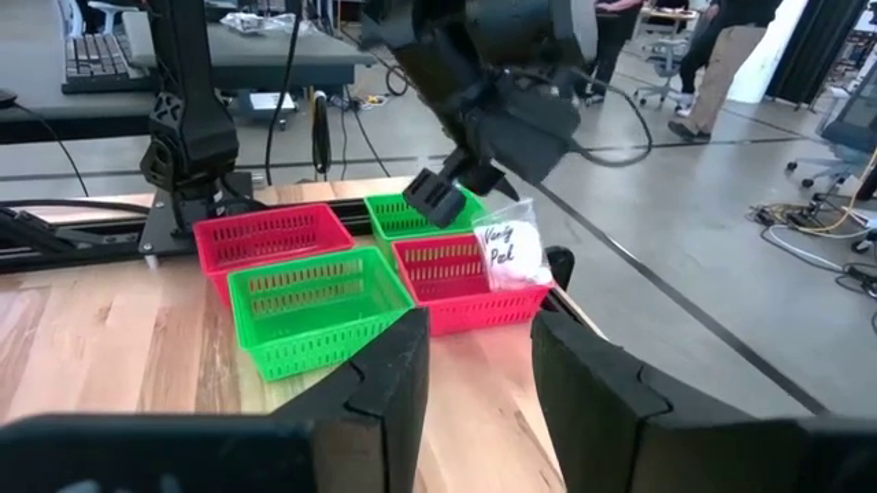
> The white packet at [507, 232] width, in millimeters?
67
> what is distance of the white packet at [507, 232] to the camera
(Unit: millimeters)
477
